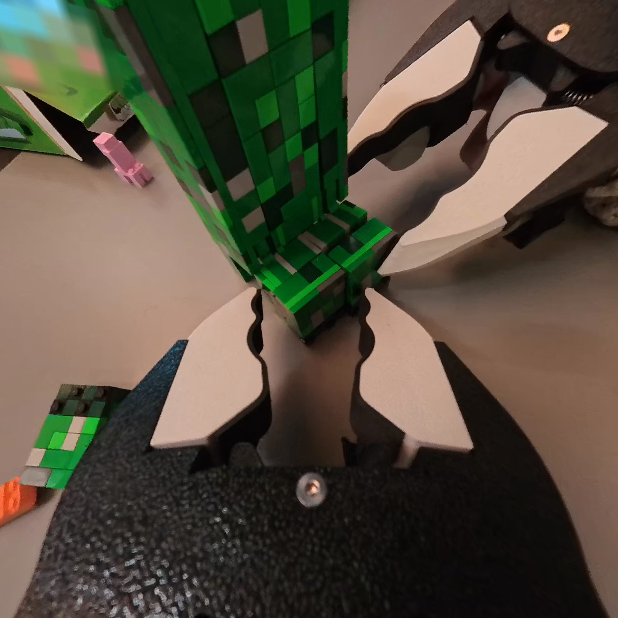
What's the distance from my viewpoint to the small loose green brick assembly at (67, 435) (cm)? ~13.5 cm
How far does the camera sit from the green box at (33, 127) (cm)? ~24.9 cm
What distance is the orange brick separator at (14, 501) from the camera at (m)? ~0.128 m
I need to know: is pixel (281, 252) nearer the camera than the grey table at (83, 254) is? yes
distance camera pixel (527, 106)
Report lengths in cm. ~11.8 cm
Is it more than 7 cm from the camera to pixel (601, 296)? yes
